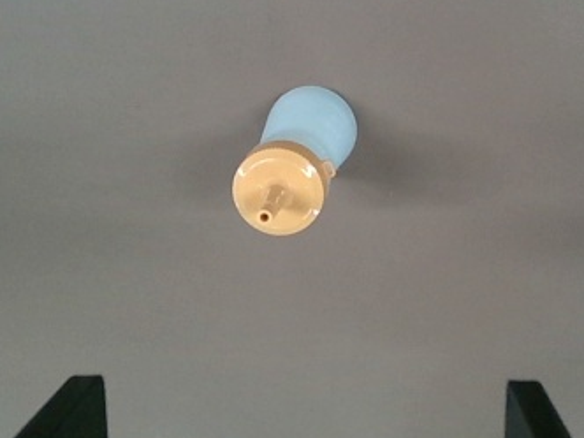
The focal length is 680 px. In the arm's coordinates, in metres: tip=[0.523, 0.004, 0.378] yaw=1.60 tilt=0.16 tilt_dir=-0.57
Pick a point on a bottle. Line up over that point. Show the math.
Bottle: pixel (294, 164)
Where the gripper would land: (380, 104)
Offset right in the image ≈ -0.041 m
Offset up in the image ≈ -0.005 m
Image right, in the arm's axes = (cos(yaw), sin(yaw)) = (cos(1.60), sin(1.60)) = (-0.029, 1.000)
Image up, in the arm's axes = (-sin(yaw), cos(yaw)) = (-1.000, -0.029)
Move = offset right × image right + offset up × image up = -0.041 × (-0.029, 1.000) + (-0.005) × (-1.000, -0.029) = (0.006, -0.041) m
Goal = tip + move = (0.523, 0.004) + (0.006, -0.041) = (0.529, -0.037) m
Length of the move = √(0.006² + (-0.041)²) = 0.041 m
Already lined up (within 0.02 m)? 0.041 ≥ 0.02, so no
